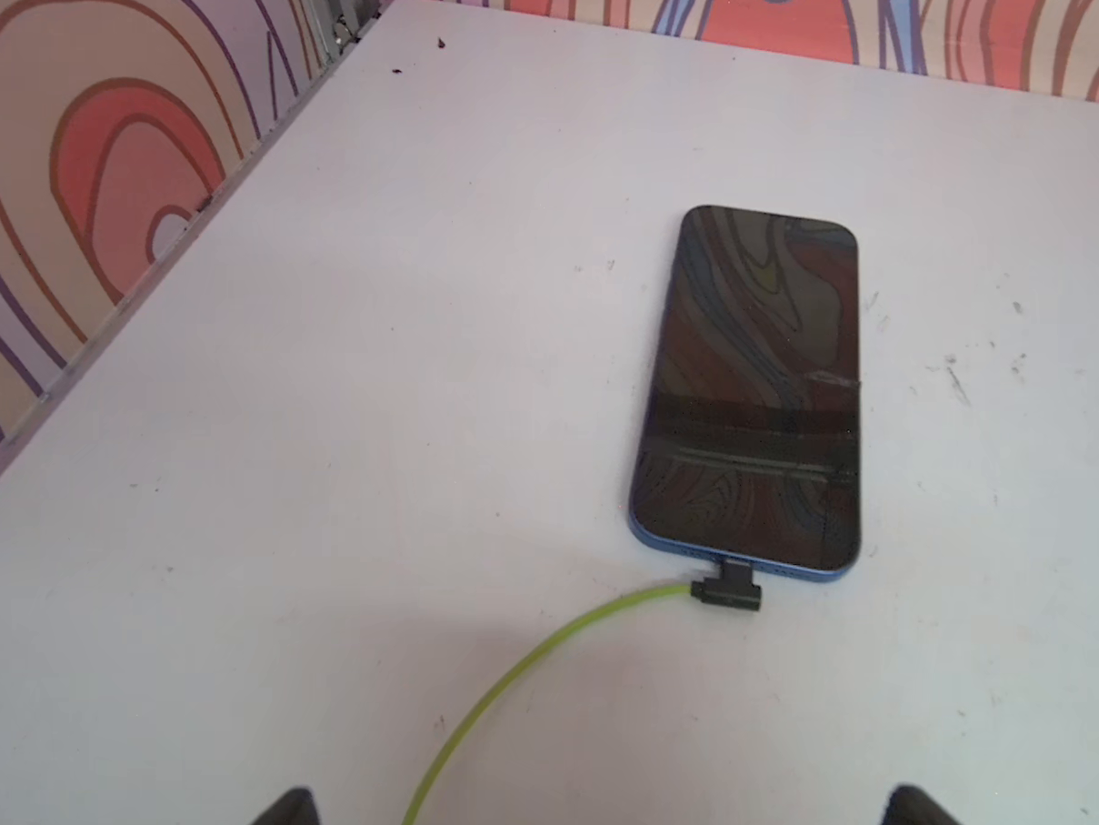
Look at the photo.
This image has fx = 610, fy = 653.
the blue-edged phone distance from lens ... 19.5 centimetres.
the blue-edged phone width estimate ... 7.0 centimetres.
